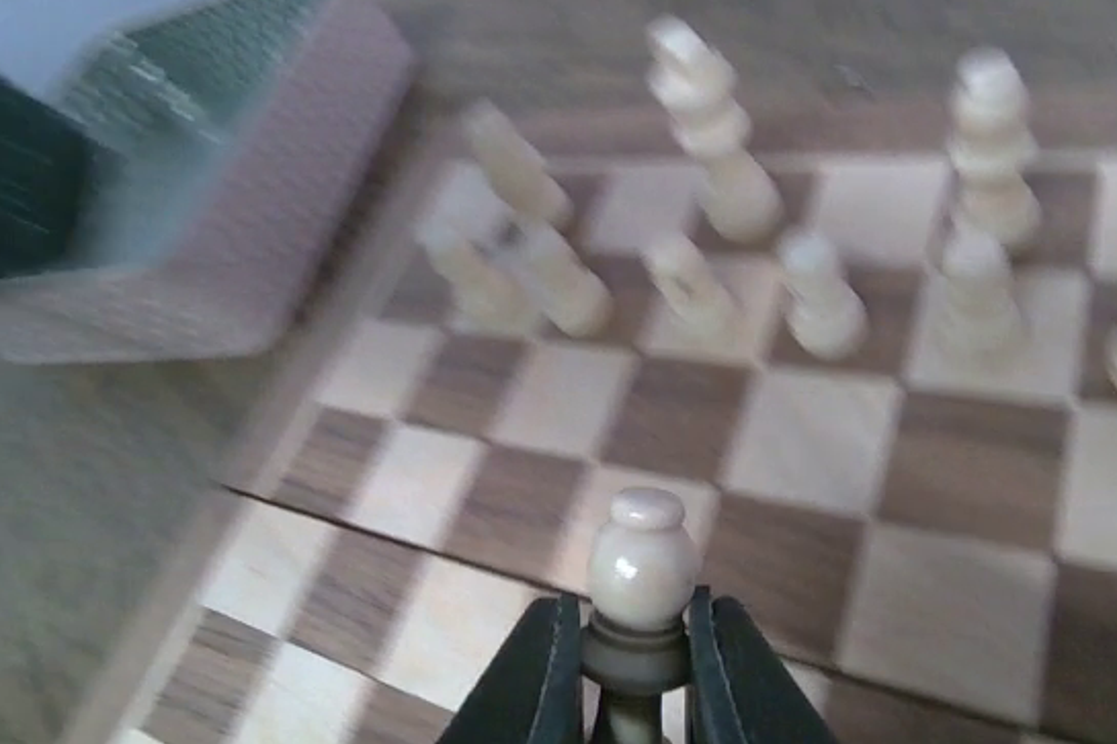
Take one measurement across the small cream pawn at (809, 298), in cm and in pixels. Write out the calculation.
True size: about 1.3 cm
Edge pixels: (789, 309), (846, 280)
Apparent size = sqrt((846 - 789)^2 + (309 - 280)^2) = 64 px
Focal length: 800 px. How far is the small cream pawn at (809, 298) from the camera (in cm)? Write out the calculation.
Distance = focal length * true size / apparent size = 800 * 1.3 / 64 = 16.2 cm
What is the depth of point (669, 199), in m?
0.217
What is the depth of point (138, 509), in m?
0.271
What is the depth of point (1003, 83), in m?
0.141
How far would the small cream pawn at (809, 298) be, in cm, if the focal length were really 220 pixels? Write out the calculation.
Distance = focal length * true size / apparent size = 220 * 1.3 / 64 = 4.5 cm
